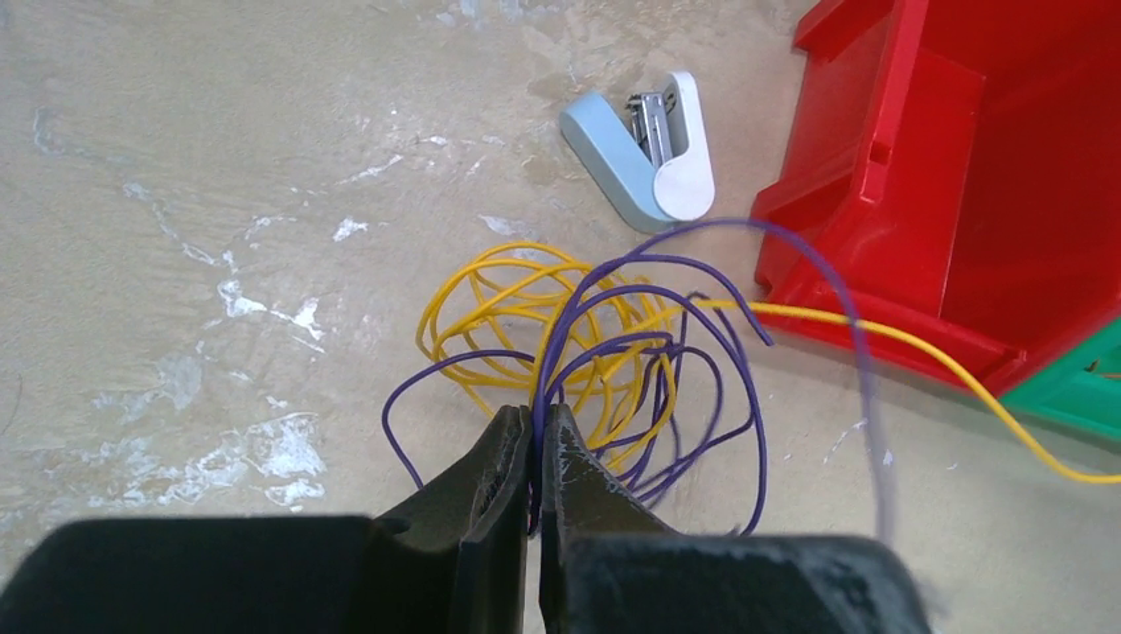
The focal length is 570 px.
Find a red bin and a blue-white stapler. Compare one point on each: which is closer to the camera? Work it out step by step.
Red bin: at (947, 188), depth ≈ 28.3 cm
Blue-white stapler: at (648, 165), depth ≈ 22.6 cm
Depths: 22.6 < 28.3
Closer to the camera: blue-white stapler
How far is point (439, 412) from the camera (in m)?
0.227
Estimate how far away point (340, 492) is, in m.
0.217
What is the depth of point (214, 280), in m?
0.213
